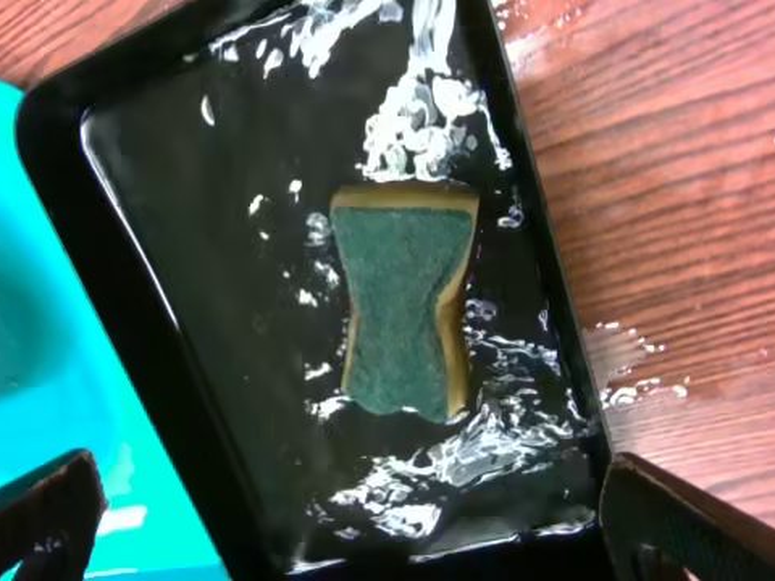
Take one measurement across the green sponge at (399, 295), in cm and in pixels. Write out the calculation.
Real size ≈ 9.3 cm
Edges: (393, 411), (405, 184)
Size in pixels = √((405 - 393)² + (411 - 184)²) = 227 px
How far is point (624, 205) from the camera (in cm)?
19.9
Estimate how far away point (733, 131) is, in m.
0.183
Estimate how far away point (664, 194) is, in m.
0.195
